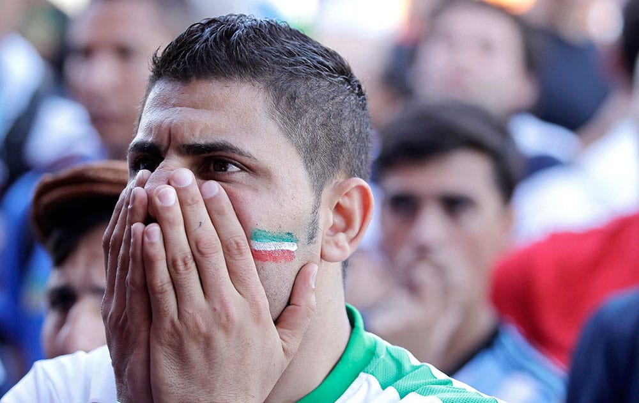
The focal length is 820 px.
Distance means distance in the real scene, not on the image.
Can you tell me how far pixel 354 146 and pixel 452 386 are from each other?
31.8 inches

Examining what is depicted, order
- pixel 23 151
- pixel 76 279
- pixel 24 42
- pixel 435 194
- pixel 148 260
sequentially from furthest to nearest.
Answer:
pixel 24 42 → pixel 23 151 → pixel 435 194 → pixel 76 279 → pixel 148 260

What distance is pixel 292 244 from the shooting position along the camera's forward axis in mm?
2295

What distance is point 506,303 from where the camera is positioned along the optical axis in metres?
4.74

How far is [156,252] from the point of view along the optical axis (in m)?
2.04

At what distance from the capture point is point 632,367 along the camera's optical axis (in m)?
3.12

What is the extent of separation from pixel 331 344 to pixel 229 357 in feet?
1.38

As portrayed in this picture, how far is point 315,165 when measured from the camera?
241 cm

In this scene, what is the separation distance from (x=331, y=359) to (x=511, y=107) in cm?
394

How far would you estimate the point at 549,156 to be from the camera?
18.6 feet

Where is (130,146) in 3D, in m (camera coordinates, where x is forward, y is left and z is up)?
(2.39, 0.55, 0.16)

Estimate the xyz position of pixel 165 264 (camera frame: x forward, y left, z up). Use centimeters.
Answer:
(206, 39, -16)

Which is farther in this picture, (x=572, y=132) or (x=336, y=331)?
(x=572, y=132)

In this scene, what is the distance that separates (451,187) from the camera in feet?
14.3

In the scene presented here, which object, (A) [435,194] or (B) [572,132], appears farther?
(B) [572,132]

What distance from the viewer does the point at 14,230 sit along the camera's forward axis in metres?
4.66

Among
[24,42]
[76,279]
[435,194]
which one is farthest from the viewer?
[24,42]

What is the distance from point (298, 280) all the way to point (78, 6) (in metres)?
5.69

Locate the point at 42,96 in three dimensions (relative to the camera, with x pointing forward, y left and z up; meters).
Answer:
(6.19, 2.09, 0.79)

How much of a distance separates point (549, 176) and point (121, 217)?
12.9ft

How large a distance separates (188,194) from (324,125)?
23.5 inches

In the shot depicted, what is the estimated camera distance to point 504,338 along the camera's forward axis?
4309mm

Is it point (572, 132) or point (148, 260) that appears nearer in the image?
point (148, 260)
